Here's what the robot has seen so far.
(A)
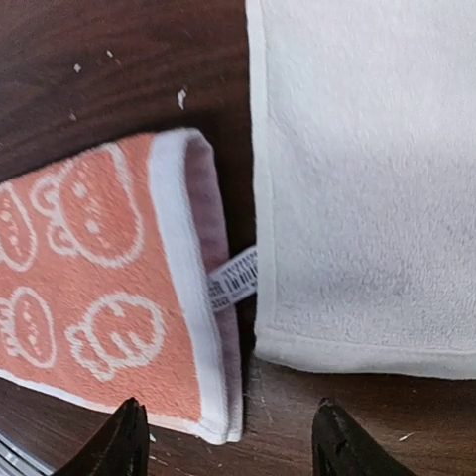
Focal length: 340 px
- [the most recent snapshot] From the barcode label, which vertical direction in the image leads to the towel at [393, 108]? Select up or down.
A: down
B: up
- B
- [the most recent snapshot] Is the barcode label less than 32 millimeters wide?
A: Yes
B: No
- A
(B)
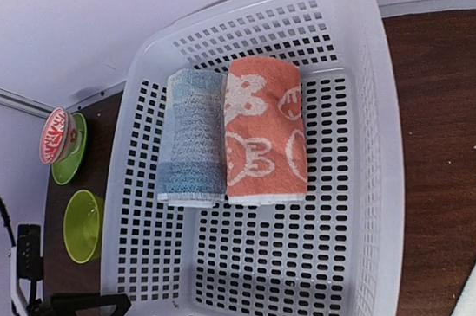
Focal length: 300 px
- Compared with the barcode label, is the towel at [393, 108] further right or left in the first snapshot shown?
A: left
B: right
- B
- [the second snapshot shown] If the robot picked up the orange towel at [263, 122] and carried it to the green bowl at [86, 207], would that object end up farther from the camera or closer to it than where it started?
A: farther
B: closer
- A
